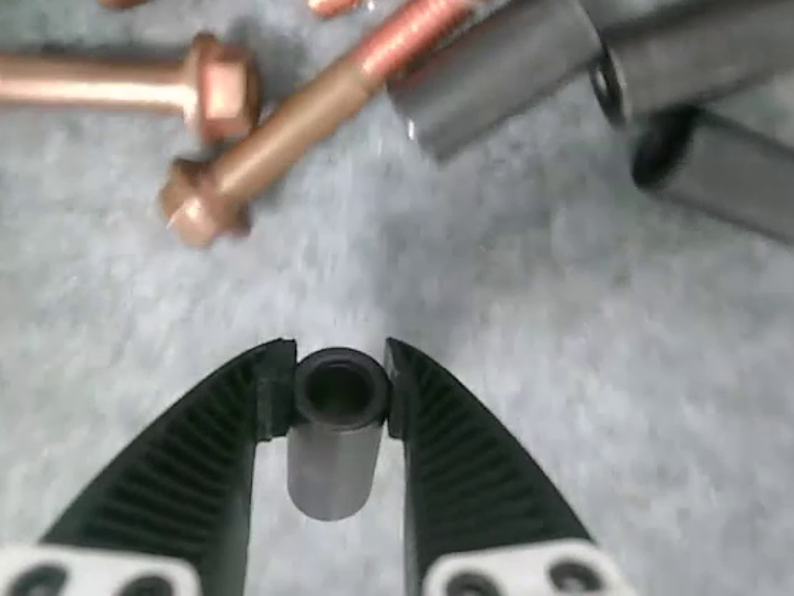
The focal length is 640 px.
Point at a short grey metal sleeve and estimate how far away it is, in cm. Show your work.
Position in the image: (539, 39)
Endpoints: (408, 131), (583, 9)
Apparent size = √((583 − 408)² + (131 − 9)²) = 213 px
Real size ≈ 3.4 cm
Depth = focal length × real size / apparent size = 640 × 3.4 / 213 = 10.2 cm
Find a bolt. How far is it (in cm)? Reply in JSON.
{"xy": [213, 89], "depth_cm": 11.0}
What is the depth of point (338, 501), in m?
0.13
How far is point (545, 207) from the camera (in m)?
0.14
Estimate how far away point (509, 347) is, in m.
0.15
